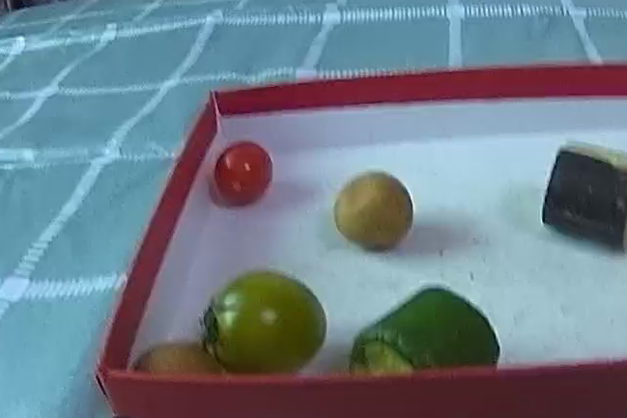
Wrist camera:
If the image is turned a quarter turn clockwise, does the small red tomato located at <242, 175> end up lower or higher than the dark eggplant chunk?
higher

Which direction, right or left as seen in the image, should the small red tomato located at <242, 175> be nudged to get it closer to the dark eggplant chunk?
right

